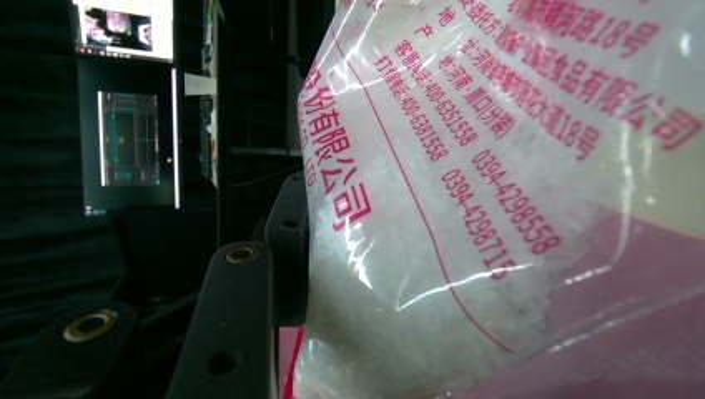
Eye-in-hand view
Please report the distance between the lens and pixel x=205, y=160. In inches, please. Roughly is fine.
About 60 in from the camera.
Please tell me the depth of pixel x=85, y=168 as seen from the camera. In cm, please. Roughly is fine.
Roughly 156 cm from the viewpoint.
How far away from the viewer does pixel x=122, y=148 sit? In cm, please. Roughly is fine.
Close to 156 cm.
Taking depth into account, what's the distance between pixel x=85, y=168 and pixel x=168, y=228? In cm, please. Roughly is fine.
It's about 43 cm.
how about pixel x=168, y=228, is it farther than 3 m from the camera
No
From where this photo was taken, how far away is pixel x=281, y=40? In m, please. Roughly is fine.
1.12 m from the camera.
